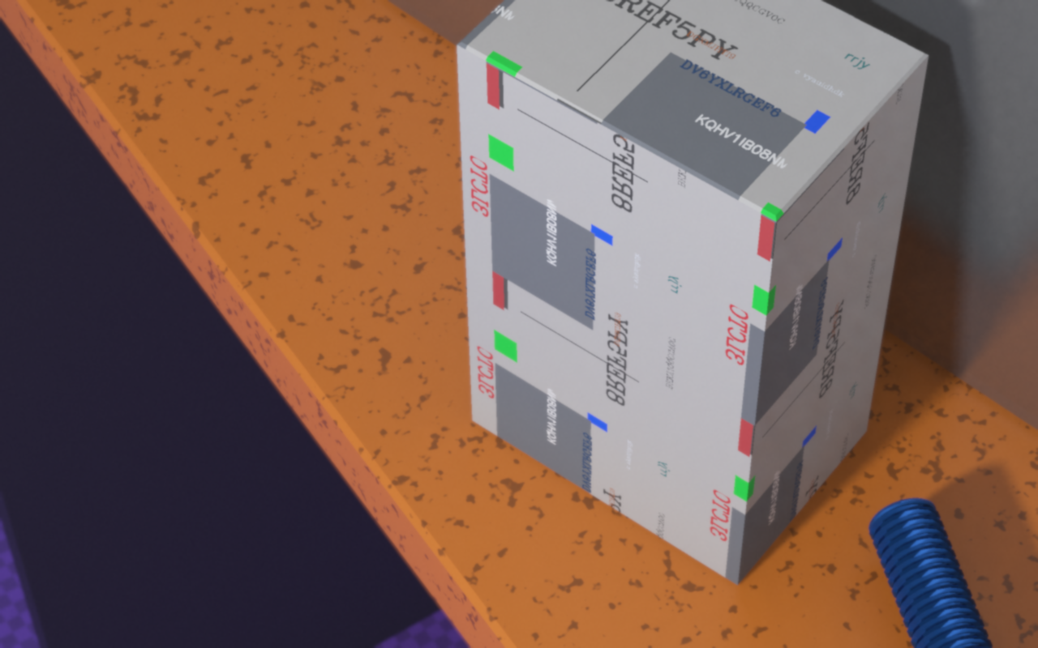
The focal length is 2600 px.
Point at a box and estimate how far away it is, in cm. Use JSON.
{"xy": [683, 249], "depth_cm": 62.2}
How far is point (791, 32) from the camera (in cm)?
62.6
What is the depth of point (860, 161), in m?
0.62
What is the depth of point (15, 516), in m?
1.37
